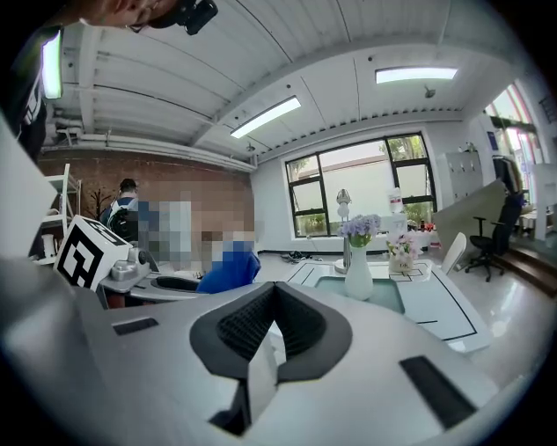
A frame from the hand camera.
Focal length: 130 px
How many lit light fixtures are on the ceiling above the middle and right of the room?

Two

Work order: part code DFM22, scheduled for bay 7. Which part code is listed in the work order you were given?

DFM22

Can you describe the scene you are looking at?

I'm looking through a wide-angle view into a bright indoor room with a white ceiling, a brick wall on the left and a large dark-framed window. My gripper is in the foreground, and beyond it is a white table with flowers. There are people on the left side, and parts of the image there are pixelated.

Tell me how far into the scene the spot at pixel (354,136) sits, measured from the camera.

2.39 metres

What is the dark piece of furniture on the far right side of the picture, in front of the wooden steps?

An office chair

